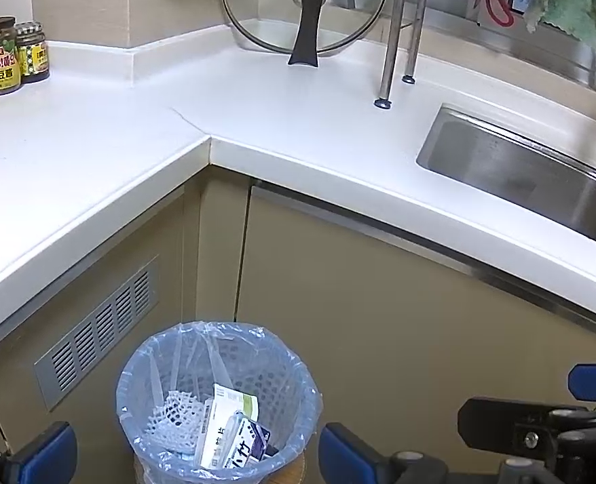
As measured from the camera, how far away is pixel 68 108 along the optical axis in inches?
25.75

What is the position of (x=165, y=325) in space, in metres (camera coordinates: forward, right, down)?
(0.710, -0.193, 0.120)

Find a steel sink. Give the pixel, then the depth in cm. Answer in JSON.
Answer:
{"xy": [571, 198], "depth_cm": 90.4}

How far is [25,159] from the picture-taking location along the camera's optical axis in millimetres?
514

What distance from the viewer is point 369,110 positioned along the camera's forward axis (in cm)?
79.7

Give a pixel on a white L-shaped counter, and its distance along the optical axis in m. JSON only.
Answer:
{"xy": [49, 177], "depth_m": 0.481}

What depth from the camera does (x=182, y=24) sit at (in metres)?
0.839

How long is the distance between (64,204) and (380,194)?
33.4 centimetres

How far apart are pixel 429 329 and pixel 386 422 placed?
200mm

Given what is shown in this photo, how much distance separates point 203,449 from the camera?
1.938 ft

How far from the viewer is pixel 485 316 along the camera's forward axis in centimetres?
58.9

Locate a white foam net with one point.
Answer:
(174, 421)

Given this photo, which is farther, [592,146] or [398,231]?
[592,146]

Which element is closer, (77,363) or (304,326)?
(77,363)

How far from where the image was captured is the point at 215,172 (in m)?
0.657

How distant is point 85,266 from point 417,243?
1.220ft

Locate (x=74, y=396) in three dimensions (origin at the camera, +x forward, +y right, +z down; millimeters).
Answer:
(528, -259, 179)

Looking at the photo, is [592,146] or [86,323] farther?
[592,146]

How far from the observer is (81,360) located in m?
0.523

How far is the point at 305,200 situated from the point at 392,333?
21.2cm

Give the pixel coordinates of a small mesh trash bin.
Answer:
[218,415]

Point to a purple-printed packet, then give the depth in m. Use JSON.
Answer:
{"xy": [249, 445], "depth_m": 0.593}
